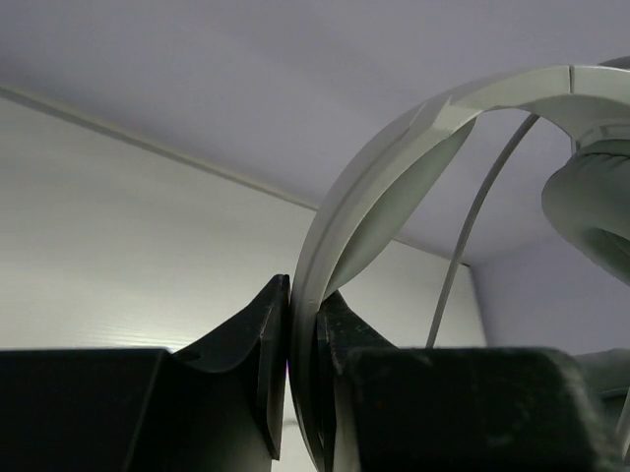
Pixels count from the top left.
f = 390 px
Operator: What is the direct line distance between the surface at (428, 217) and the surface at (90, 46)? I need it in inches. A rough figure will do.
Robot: About 25 in.
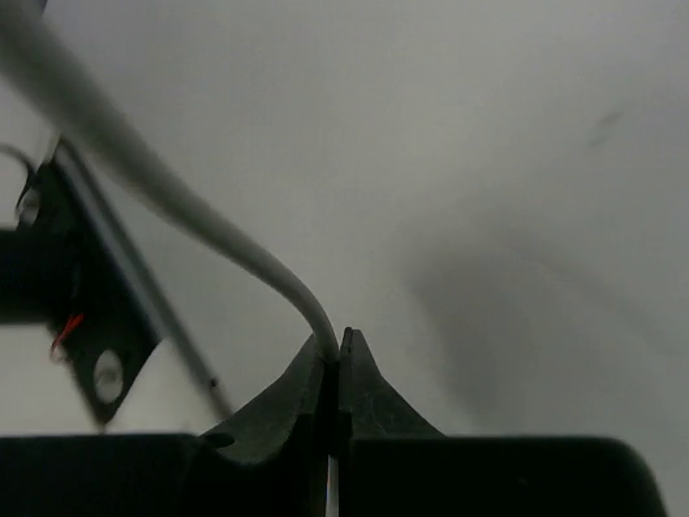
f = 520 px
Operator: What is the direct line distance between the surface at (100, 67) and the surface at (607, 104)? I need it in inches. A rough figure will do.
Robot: About 13 in.
